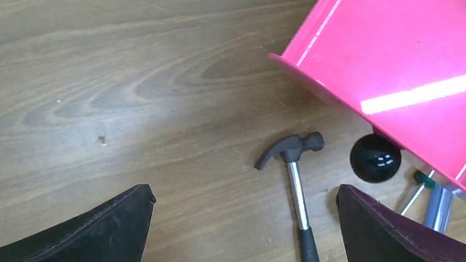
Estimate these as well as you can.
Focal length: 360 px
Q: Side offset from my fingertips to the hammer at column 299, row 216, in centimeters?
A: right by 4.5 centimeters
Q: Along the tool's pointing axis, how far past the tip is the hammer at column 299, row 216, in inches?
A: 3.2 inches
